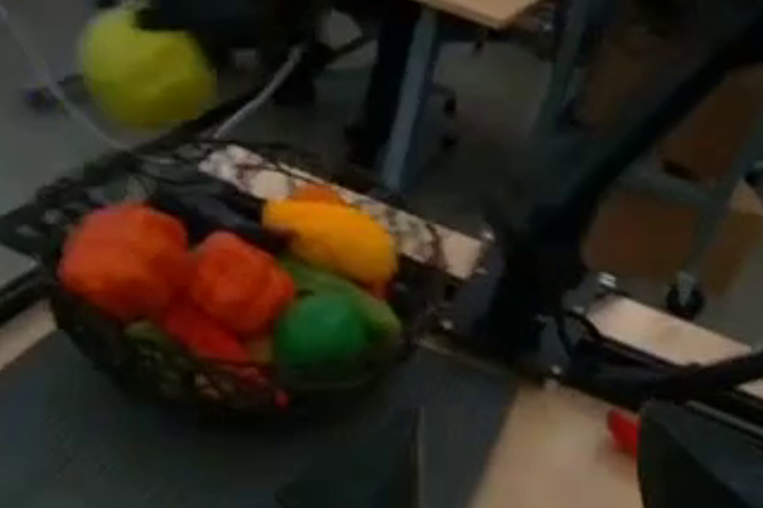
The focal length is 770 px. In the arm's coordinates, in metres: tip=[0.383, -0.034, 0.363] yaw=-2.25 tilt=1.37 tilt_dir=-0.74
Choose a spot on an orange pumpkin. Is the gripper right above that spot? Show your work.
Orange pumpkin: at (239, 280)
Going straight down, the gripper lands: below the image
Offset right in the image ≈ -0.108 m
Offset up in the image ≈ 0.369 m
Image right, in the arm's axes = (cos(yaw), sin(yaw)) = (cos(-2.25), sin(-2.25)) = (-0.628, -0.778)
Image up, in the arm's axes = (-sin(yaw), cos(yaw)) = (0.778, -0.628)
Move = offset right × image right + offset up × image up = -0.108 × (-0.628, -0.778) + 0.369 × (0.778, -0.628) = (0.355, -0.148) m
Target = tip + move = (0.383, -0.034) + (0.355, -0.148) = (0.738, -0.182) m
Length of the move = √(0.355² + (-0.148)²) = 0.385 m
Lined up (within 0.02 m)? 0.385 ≥ 0.02, so no
